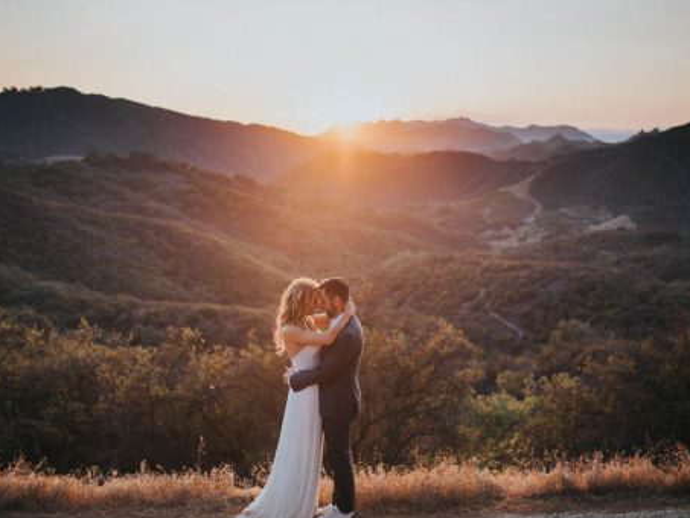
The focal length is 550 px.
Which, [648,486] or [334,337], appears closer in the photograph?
[334,337]

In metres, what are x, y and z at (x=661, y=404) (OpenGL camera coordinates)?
(6.28, -2.89, -11.02)

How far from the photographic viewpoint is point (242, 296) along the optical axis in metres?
48.5

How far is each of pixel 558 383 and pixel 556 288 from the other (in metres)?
25.0

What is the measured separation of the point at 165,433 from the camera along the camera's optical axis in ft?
42.7

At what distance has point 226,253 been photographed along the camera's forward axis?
56.5 m

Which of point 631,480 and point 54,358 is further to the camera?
point 54,358

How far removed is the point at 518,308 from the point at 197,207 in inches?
2069

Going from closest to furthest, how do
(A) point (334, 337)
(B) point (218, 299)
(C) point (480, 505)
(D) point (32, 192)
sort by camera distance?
(A) point (334, 337), (C) point (480, 505), (B) point (218, 299), (D) point (32, 192)

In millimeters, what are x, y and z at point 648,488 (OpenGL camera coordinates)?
(3680, -2787, -6757)

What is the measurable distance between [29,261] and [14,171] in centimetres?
3044

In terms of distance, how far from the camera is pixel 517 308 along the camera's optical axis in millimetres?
39691

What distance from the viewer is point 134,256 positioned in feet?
169

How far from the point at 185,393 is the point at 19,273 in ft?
111

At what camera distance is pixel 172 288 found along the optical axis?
1840 inches

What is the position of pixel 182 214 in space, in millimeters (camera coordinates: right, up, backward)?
(-22034, 6053, -73073)

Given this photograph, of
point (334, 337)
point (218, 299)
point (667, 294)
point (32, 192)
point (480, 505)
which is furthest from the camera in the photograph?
point (32, 192)

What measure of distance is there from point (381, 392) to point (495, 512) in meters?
6.81

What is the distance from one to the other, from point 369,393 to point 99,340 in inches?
766

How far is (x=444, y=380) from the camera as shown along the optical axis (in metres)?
13.6

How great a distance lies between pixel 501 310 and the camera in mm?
40072

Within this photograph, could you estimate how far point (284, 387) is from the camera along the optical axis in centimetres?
1333

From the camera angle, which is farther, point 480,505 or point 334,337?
point 480,505
